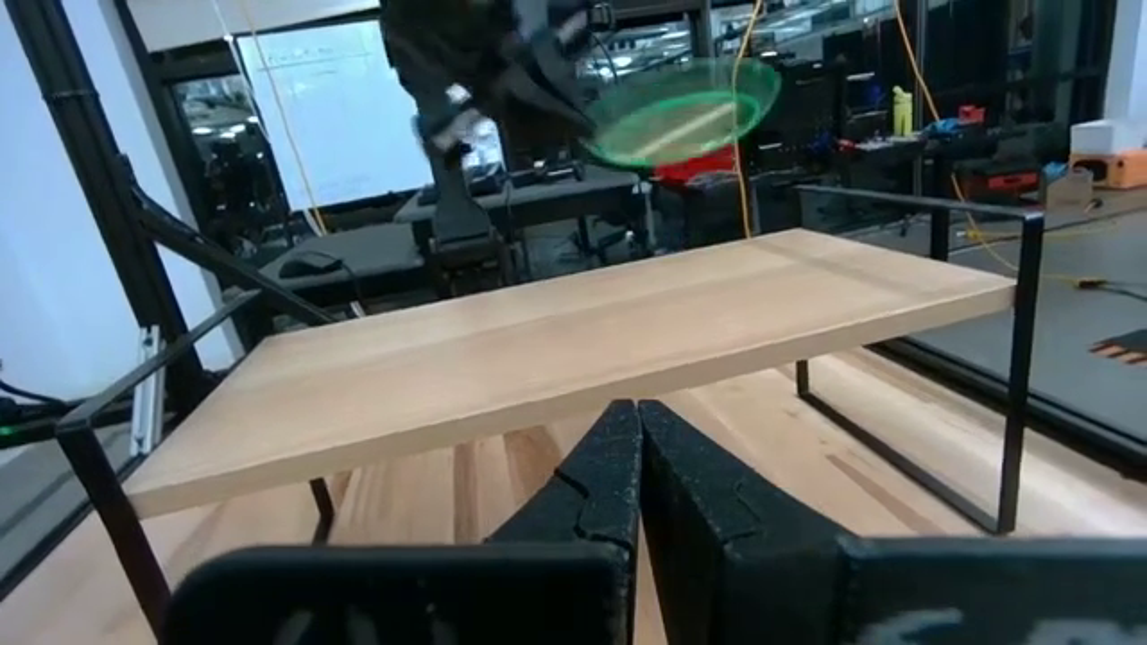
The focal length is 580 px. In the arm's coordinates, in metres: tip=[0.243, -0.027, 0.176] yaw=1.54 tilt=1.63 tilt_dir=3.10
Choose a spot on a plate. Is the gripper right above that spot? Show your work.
Plate: pixel (690, 110)
Spot straight below the gripper: below the picture
Gap right in the picture ≈ 0.073 m
Gap up in the picture ≈ 0.332 m
Picture right, in the arm's axes = (cos(yaw), sin(yaw)) = (cos(1.54), sin(1.54)) = (0.031, 1.000)
Picture up, in the arm's axes = (-sin(yaw), cos(yaw)) = (-1.000, 0.031)
Move = gap right × picture right + gap up × picture up = 0.073 × (0.031, 1.000) + 0.332 × (-1.000, 0.031) = (-0.330, 0.083) m
Goal = tip + move = (0.243, -0.027) + (-0.330, 0.083) = (-0.087, 0.056) m
Distance to move = √((-0.330)² + 0.083²) = 0.340 m
Lined up (within 0.02 m)? 0.340 ≥ 0.02, so no
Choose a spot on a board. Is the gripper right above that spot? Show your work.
Board: pixel (574, 341)
Spot straight below the gripper: below the picture
Gap right in the picture ≈ -0.023 m
Gap up in the picture ≈ 0.181 m
Picture right, in the arm's axes = (cos(yaw), sin(yaw)) = (cos(1.54), sin(1.54)) = (0.031, 1.000)
Picture up, in the arm's axes = (-sin(yaw), cos(yaw)) = (-1.000, 0.031)
Move = gap right × picture right + gap up × picture up = -0.023 × (0.031, 1.000) + 0.181 × (-1.000, 0.031) = (-0.182, -0.017) m
Goal = tip + move = (0.243, -0.027) + (-0.182, -0.017) = (0.061, -0.044) m
Distance to move = √((-0.182)² + (-0.017)²) = 0.183 m
Lined up (within 0.02 m)? 0.183 ≥ 0.02, so no
